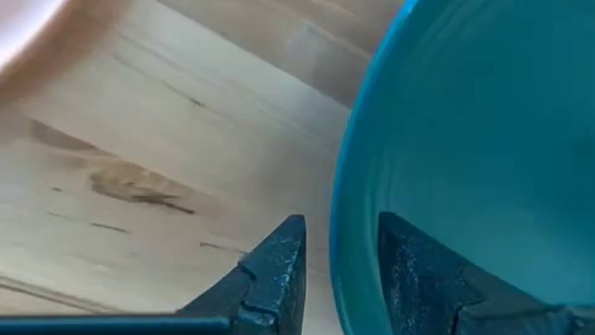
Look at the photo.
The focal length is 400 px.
Give the depth of the spot at column 279, row 214 relative to the camera. [centimetres] Leave out the unit.

13.2

Looking at this photo, is the spot at column 50, row 268 farther from the camera than the spot at column 475, row 300? Return a boolean.

True

Checking: how far is the spot at column 60, row 293 from the spot at column 243, row 203 in centimetres? Leave out the unit.

6.4

Is the spot at column 429, row 3 in front of the spot at column 243, row 203, as seen from the camera? Return a boolean.

True

Quick check: how far is the spot at column 429, row 3 from the spot at column 279, row 214 in centimetres? Leave out the unit.

7.8

